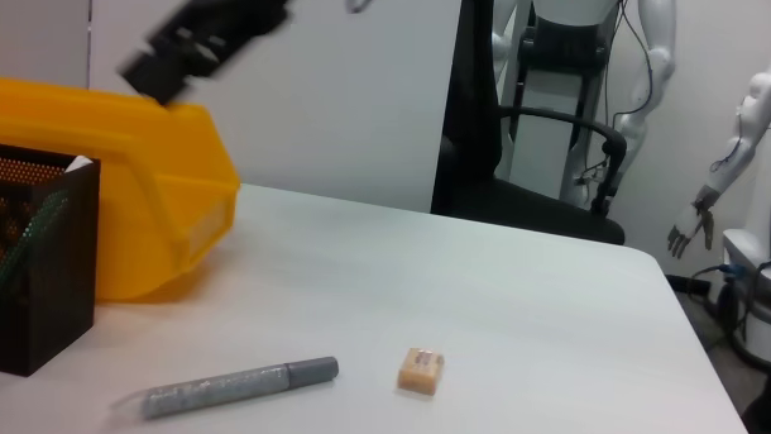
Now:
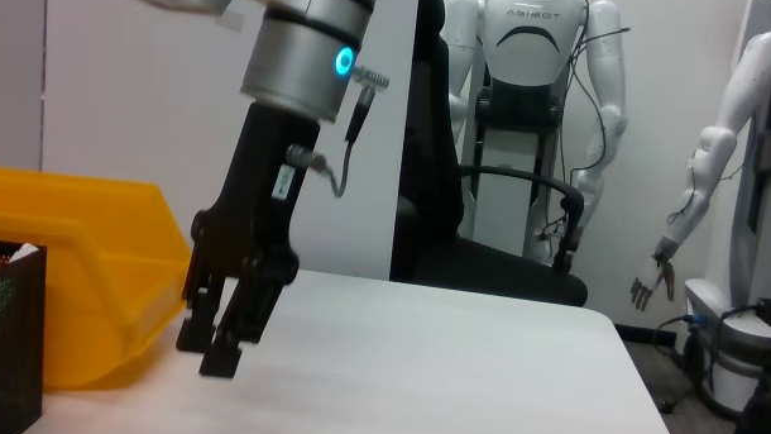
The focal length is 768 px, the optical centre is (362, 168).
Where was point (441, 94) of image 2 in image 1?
[485, 32]
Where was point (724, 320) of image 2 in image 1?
[762, 271]
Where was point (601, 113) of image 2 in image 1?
[649, 55]
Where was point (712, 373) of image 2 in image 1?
[745, 323]
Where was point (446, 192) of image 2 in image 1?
[485, 133]
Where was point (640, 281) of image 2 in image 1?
[678, 229]
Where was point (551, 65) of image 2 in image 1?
[600, 4]
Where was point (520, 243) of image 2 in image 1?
[557, 187]
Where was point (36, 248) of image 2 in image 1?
[89, 161]
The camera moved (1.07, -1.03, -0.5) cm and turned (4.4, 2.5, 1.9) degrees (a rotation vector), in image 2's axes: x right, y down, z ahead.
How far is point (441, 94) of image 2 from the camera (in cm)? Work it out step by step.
In image 1: (485, 32)
Lens distortion: small
Without the rotation = (485, 32) rotated by (-4.4, -2.5, -1.9) degrees = (446, 89)
Disparity in x = 446 - 441 = 5 px, too small to triangulate
Depth: about 207.2 cm
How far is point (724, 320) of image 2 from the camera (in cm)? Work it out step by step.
In image 1: (762, 271)
Lens distortion: small
Without the rotation = (762, 271) rotated by (-4.4, -2.5, -1.9) degrees = (729, 316)
Disparity in x = 729 - 724 = 5 px, too small to triangulate
Depth: about 239.6 cm
